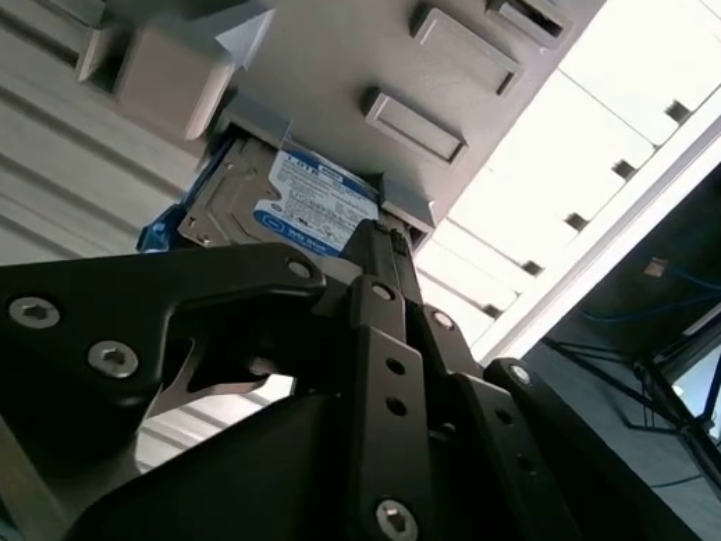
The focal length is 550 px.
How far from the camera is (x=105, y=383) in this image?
0.227ft

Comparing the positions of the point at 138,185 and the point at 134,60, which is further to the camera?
the point at 138,185

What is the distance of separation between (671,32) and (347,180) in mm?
186

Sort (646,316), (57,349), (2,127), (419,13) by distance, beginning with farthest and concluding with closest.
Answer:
1. (646,316)
2. (2,127)
3. (419,13)
4. (57,349)

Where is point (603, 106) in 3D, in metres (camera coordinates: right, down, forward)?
(0.136, -0.092, 0.315)

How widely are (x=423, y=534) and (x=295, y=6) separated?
0.904 feet

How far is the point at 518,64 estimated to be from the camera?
11.30 inches

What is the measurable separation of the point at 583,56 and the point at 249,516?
0.309 meters

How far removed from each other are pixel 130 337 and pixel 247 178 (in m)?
0.166

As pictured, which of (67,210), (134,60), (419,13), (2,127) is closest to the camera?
(134,60)

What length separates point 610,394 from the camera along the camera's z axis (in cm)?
149.9

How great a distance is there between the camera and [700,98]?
1.030ft

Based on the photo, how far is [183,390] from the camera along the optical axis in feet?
0.341

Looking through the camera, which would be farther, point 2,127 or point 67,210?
point 67,210

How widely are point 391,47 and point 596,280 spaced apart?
20.0 cm

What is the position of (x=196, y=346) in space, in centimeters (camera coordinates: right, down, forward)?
(-3.0, 1.4, 10.0)

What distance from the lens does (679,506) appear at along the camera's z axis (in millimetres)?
1736

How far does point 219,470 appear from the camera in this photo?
6.7 cm

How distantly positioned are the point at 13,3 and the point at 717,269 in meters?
1.454

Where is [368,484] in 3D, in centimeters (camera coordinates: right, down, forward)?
(0.1, 2.7, 6.8)

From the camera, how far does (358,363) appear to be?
3.60 inches

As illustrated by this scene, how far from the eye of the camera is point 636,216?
0.347 metres

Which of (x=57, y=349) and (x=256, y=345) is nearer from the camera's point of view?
(x=57, y=349)
